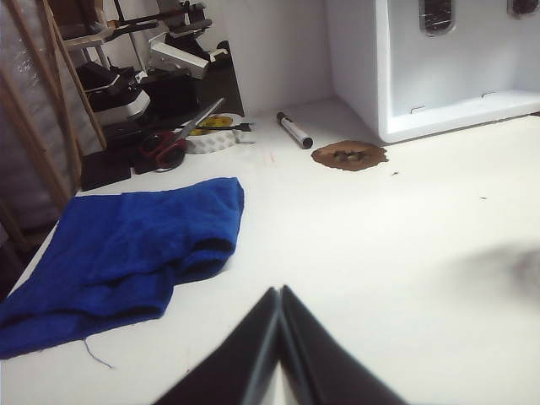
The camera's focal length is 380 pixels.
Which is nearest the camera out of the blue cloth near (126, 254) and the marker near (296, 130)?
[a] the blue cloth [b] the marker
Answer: [a] the blue cloth
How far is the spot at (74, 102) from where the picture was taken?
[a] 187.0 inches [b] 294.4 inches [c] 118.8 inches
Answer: [c] 118.8 inches
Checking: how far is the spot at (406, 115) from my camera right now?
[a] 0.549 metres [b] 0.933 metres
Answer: [a] 0.549 metres
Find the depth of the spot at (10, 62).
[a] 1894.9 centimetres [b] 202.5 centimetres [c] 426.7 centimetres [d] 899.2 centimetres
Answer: [b] 202.5 centimetres
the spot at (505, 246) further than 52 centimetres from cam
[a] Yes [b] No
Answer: [b] No
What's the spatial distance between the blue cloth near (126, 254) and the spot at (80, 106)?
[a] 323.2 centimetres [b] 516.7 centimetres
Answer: [a] 323.2 centimetres
